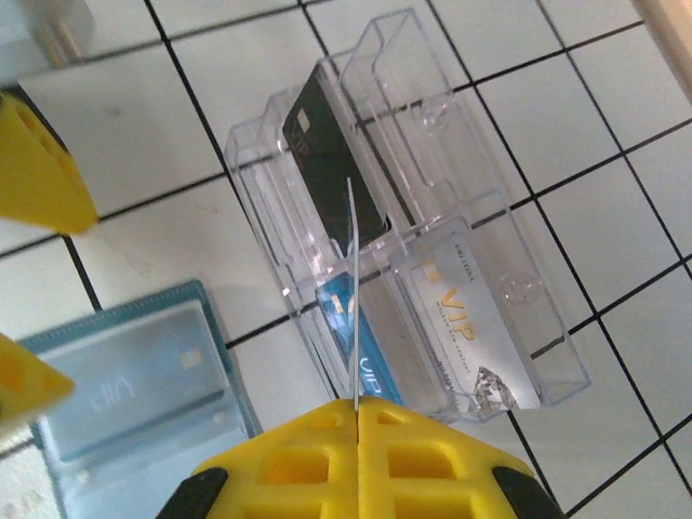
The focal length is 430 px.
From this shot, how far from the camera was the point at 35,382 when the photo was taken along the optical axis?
122 mm

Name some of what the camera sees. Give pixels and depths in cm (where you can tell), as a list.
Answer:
- holder (130,400): 22.7 cm
- white VIP card (470,314): 19.7 cm
- clear tray (476,195)
- thin credit card (345,292)
- black card (335,150): 21.9 cm

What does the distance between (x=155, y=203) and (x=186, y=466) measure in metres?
0.151

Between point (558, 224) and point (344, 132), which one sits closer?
point (344, 132)

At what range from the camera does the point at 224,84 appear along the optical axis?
0.925 ft

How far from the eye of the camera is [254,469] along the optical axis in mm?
64

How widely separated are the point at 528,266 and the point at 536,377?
0.138 metres

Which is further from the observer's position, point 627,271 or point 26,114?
point 627,271

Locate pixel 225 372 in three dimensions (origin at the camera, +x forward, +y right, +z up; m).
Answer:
(0.240, -0.068, -0.061)

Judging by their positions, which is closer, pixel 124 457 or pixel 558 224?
pixel 124 457

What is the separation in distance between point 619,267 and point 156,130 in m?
0.345

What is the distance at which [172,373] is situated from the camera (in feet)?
0.768

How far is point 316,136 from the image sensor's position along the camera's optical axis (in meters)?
0.230

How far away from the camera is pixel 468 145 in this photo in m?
0.314

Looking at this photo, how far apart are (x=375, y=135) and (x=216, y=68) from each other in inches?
5.20

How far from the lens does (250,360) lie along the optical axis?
25.3cm

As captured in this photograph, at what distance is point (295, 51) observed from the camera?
0.298 metres

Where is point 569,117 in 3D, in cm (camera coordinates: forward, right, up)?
(34.2, 18.1, 11.9)
